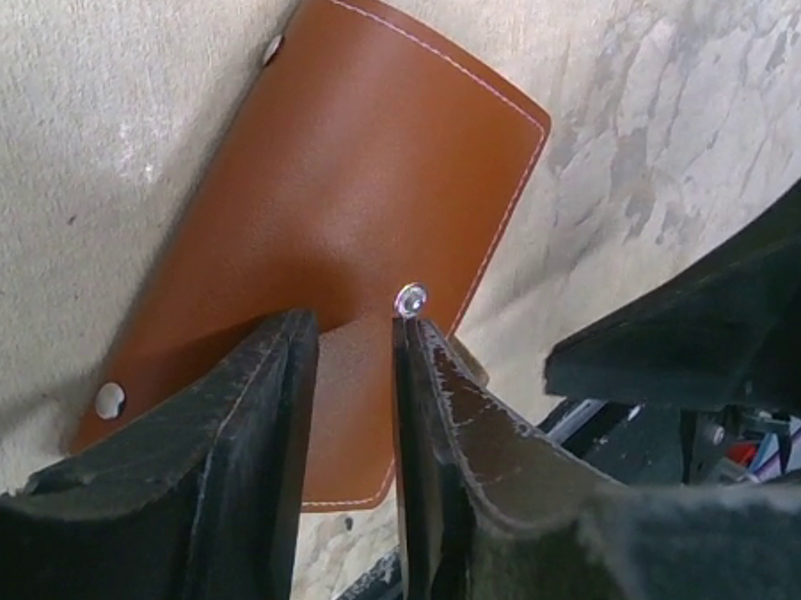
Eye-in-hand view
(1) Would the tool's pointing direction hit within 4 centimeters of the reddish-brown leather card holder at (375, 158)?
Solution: Yes.
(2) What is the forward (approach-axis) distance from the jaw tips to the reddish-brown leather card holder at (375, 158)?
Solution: 25 millimeters.
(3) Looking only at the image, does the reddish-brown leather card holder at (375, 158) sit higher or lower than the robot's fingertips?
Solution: Higher.
